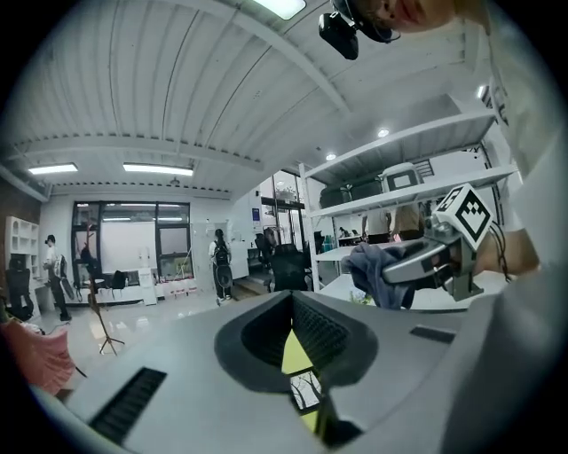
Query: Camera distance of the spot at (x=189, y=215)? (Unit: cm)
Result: 342.2 cm
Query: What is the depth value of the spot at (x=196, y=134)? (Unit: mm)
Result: 1598 mm
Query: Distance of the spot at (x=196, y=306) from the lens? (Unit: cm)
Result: 228.6 cm
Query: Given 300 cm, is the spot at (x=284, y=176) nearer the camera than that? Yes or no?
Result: no
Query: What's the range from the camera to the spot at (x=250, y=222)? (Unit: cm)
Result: 463.6 cm
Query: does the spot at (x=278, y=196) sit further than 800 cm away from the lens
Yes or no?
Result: no
